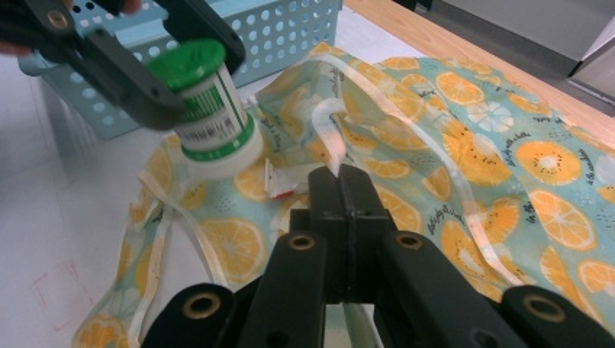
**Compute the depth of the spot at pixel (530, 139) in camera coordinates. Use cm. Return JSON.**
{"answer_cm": 27.9}

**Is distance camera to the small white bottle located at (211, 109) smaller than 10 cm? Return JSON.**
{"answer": false}

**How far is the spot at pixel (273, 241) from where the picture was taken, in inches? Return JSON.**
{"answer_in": 9.0}

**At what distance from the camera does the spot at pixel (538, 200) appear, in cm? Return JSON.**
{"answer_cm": 24.3}

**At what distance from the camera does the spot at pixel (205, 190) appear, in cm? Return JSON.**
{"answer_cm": 25.3}

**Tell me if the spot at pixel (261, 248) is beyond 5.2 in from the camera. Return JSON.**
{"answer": true}

